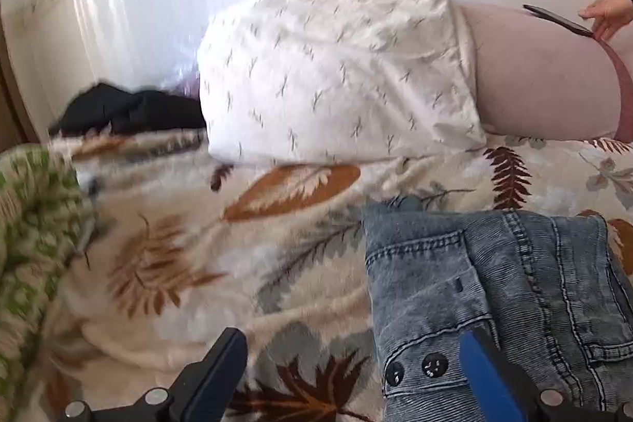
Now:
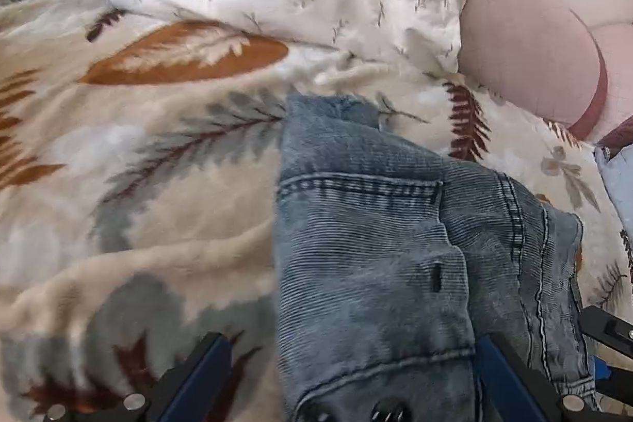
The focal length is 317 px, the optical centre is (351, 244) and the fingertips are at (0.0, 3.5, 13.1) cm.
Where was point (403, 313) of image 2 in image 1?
[438, 307]
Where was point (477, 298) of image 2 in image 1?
[493, 292]
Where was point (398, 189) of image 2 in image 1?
[434, 243]
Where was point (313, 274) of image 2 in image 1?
[388, 299]
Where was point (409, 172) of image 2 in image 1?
[438, 231]
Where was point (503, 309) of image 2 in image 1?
[512, 295]
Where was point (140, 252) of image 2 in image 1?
[289, 311]
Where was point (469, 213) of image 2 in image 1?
[484, 245]
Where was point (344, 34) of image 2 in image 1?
[394, 145]
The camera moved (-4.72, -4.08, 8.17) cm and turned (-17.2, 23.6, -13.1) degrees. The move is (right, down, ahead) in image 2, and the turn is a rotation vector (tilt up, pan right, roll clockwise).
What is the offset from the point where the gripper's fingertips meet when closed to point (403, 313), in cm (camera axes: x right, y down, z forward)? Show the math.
Same point in image 1: (438, 307)
Lens distortion: small
With the camera's turn undone = (438, 307) rotated by (17.2, -23.6, 13.1) degrees = (300, 213)
Disparity in x = 300 − 403 = -103 px
Pixels from centre = 300 − 351 = -51 px
Depth = (focal length × move right − pixels from centre × move ahead) ÷ disparity = (317 × (-4.72) − (-51) × 8.17) ÷ (-103) = (-1496.24 − (-416.67)) ÷ (-103) = -1079.57 ÷ (-103) = 10.5 cm
Right of the camera = (x − centre x) × depth ÷ focal length = (403 − 351) × 10.5 ÷ 317 = 1.7 cm
Down from the camera = (y − centre y) × depth ÷ focal length = (313 − 244) × 10.5 ÷ 317 = 2.3 cm
From the fingertips = (right, down, depth) − fingertips = (1.7, 2.3, 10.5) − (0.0, 3.5, 13.1) = (1.7, -1.2, -2.6) cm
Would the fingertips close on that exact spot? maybe
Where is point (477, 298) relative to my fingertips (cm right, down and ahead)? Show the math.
Same point in image 1: (493, 292)
Lens distortion: small
With the camera's turn undone = (493, 292) rotated by (17.2, -23.6, 13.1) degrees = (351, 210)
Disparity in x = 351 − 477 = -126 px
Pixels from centre = 351 − 351 = 0 px
Depth = (focal length × move right − pixels from centre × move ahead) ÷ disparity = (317 × (-4.72) − 0 × 8.17) ÷ (-126) = (-1496.24 − 0) ÷ (-126) = -1496.24 ÷ (-126) = 11.9 cm
Right of the camera ≈ 5.1 cm
Down from the camera ≈ 2.2 cm
From the fingertips = (right, down, depth) − fingertips = (5.1, 2.2, 11.9) − (0.0, 3.5, 13.1) = (5.1, -1.3, -1.2) cm
Would the fingertips close on that exact spot? no
